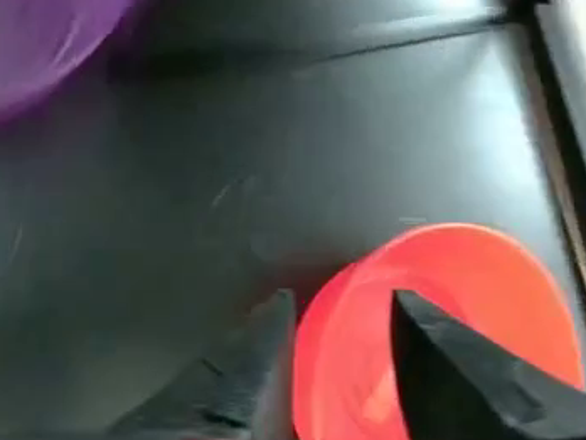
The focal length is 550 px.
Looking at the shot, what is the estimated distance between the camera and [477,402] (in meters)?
0.068

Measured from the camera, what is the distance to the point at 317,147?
0.234 meters

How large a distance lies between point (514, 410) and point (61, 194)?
0.547ft

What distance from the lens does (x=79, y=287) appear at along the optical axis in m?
0.188

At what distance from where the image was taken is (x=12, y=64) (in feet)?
0.608

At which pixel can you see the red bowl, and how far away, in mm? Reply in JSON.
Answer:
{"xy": [490, 300], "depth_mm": 215}

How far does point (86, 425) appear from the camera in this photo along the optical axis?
7.26 inches

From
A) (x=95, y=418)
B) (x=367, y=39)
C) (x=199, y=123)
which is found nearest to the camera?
(x=95, y=418)

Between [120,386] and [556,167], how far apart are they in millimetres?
244

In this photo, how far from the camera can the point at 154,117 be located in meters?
0.205

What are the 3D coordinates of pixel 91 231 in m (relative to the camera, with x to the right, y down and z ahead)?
(-0.070, 0.004, 0.192)

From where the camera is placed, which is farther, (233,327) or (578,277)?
(578,277)

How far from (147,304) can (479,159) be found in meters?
0.175

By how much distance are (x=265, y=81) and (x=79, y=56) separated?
0.071 metres

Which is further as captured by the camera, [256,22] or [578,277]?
[578,277]

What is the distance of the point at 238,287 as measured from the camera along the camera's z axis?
213 millimetres

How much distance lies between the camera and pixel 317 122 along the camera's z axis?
235 millimetres

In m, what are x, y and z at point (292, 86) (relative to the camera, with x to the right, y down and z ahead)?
(0.000, -0.056, 0.232)
